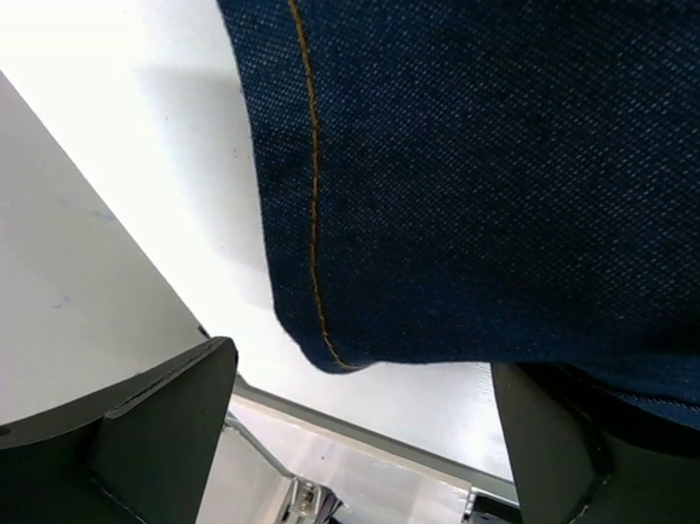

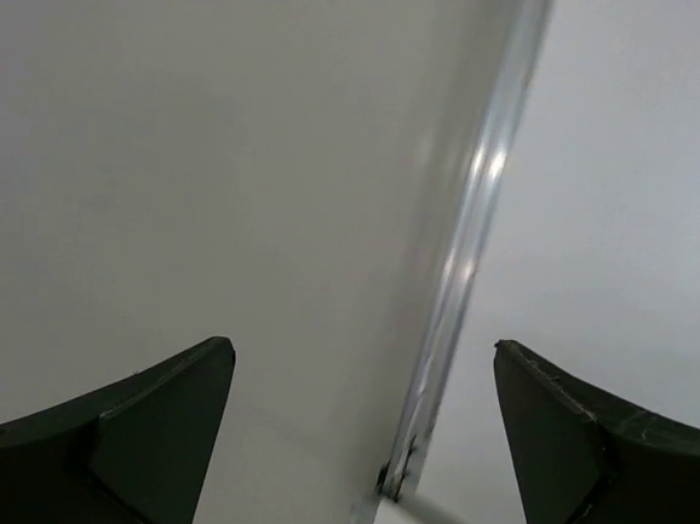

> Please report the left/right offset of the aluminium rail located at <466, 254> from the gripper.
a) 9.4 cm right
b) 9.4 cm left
a
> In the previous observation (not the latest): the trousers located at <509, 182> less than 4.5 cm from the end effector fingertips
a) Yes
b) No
b
